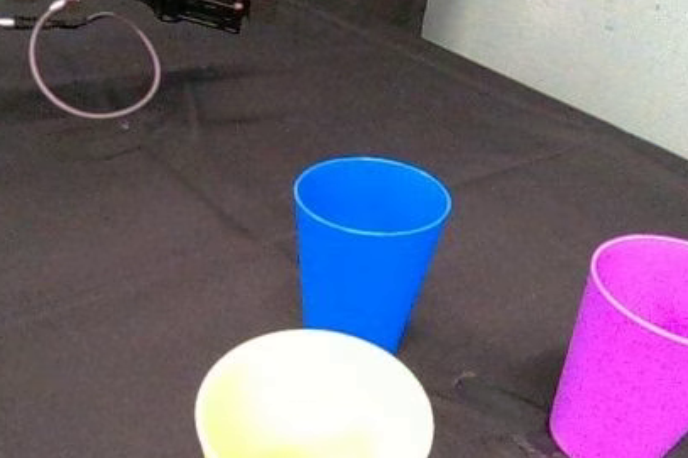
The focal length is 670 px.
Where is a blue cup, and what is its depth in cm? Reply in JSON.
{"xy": [371, 215], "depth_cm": 30.7}
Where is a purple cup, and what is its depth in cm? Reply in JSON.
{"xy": [675, 318], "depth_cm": 26.7}
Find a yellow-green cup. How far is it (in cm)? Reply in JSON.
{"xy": [315, 423], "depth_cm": 20.9}
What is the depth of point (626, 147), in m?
0.511
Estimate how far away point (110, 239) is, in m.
0.386
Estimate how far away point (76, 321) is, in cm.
32.9
